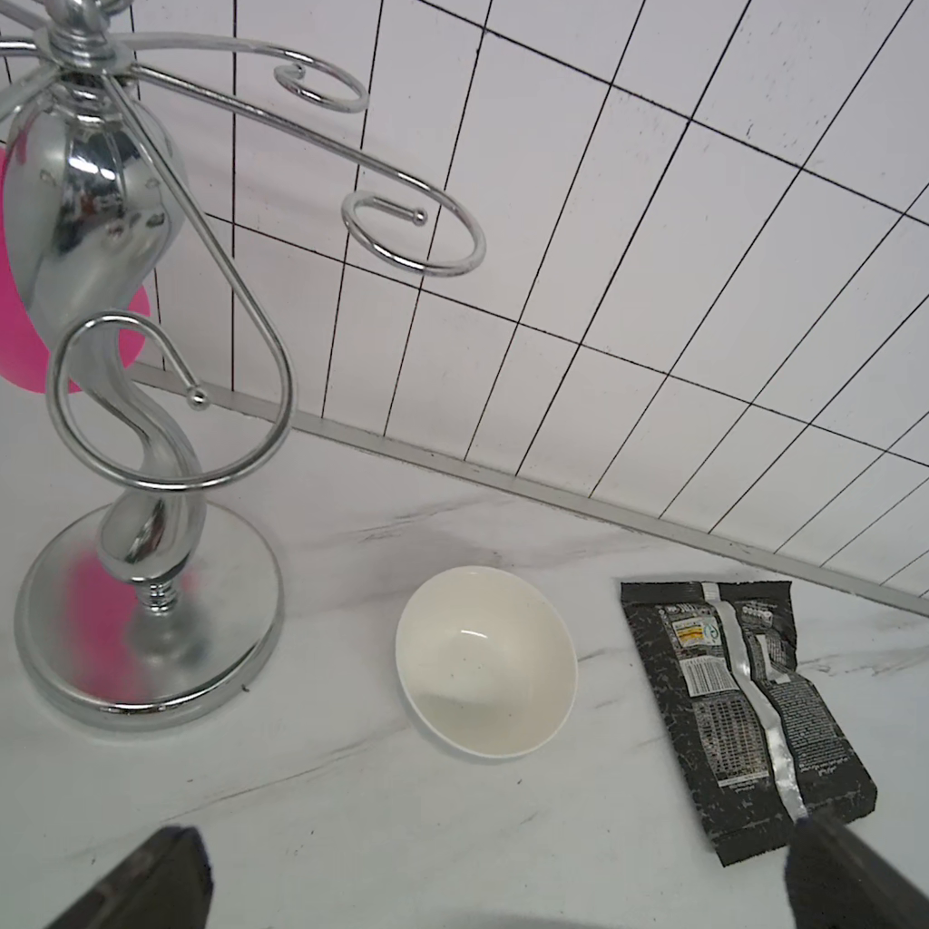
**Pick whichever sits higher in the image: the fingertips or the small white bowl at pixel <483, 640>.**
the small white bowl at pixel <483, 640>

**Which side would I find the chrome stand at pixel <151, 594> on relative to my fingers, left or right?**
left

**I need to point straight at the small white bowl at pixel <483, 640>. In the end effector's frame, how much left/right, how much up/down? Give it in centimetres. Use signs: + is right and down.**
0.1, 18.4

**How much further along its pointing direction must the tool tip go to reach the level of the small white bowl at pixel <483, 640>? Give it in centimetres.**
27.6

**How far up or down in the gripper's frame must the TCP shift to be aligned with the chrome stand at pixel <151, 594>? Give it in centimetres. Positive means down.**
11.9

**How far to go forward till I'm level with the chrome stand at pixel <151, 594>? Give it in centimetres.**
23.4

